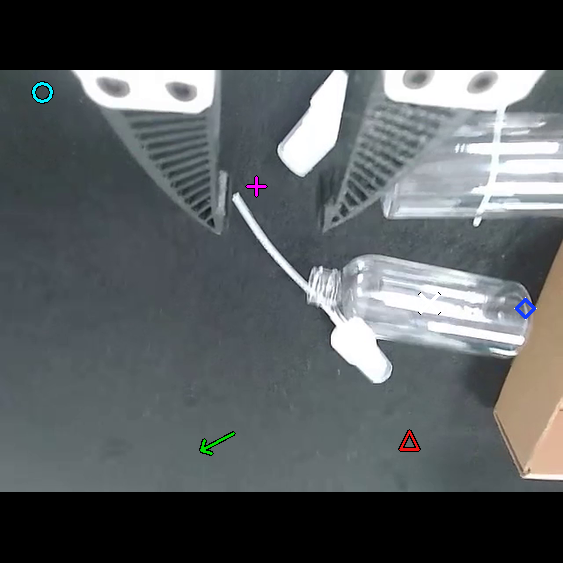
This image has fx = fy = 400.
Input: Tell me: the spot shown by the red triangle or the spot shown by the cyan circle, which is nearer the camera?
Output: the spot shown by the cyan circle
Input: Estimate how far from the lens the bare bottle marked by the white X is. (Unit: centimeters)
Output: 20.4 cm
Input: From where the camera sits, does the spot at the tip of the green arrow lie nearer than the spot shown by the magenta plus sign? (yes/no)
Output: no
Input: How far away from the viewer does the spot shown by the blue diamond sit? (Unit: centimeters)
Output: 20.2 cm
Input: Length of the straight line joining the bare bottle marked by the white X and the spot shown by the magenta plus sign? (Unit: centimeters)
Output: 10.6 cm
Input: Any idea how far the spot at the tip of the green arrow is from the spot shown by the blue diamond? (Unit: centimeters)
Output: 24.9 cm
